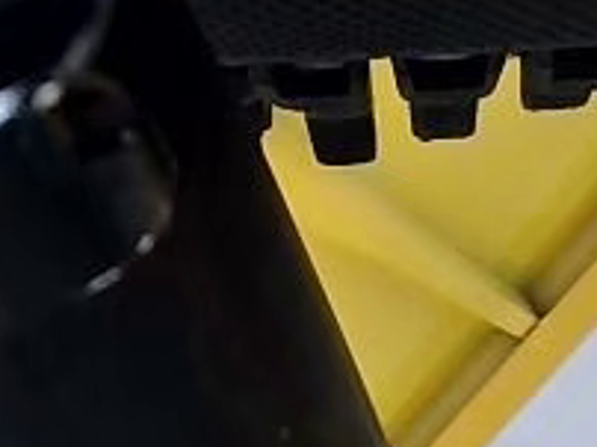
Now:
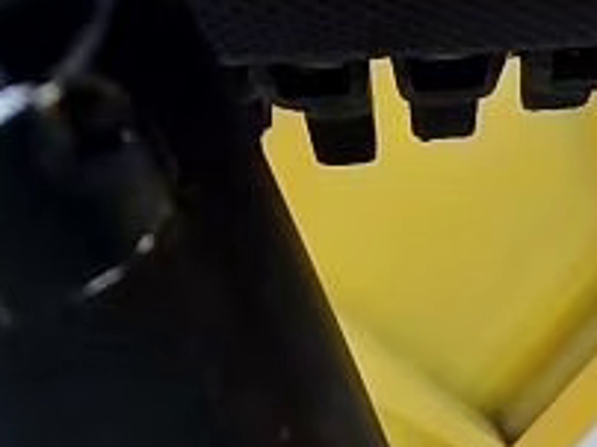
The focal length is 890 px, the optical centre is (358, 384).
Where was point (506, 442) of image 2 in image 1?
[538, 315]
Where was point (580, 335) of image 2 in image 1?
out of view
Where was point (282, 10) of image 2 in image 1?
on the gripper
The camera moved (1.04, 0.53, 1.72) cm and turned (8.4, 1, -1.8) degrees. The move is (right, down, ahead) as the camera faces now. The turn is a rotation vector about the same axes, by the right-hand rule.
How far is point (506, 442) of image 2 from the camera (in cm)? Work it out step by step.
Same point in image 1: (538, 315)
Lens distortion: small
Without the rotation = (538, 315) rotated by (-8.4, -1, 1.8) degrees = (522, 451)
Shift in x = 522 - 506 = 16 px
Pixels from centre = 522 - 358 = 164 px
Depth = (focal length × move right - pixels from centre × move ahead) / shift = (890 × 1.04 - 164 × 1.72) / 16 = (925.6 - 282.08) / 16 = 643.52 / 16 = 40.2 cm
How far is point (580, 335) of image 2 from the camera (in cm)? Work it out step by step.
Same point in image 1: out of view, so can't triangulate
Depth by eye ≈ 40.8 cm
